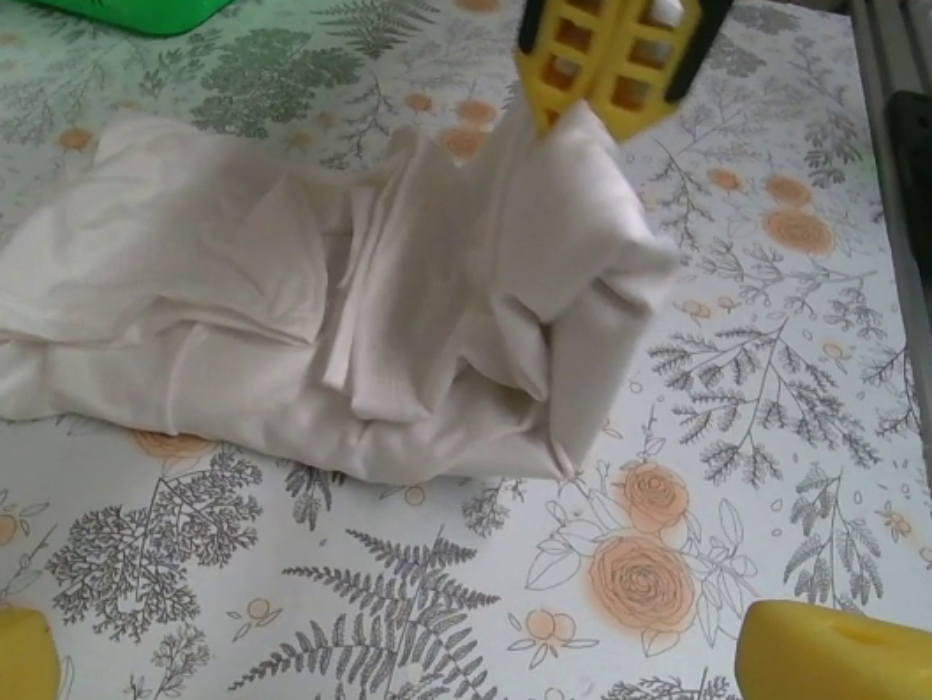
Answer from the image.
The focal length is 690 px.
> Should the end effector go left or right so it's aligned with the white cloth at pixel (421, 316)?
right
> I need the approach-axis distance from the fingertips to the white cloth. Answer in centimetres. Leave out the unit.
19.0
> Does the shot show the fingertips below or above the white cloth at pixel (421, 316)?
below
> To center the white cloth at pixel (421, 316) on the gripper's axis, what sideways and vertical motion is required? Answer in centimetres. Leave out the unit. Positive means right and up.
(1.3, -2.2)
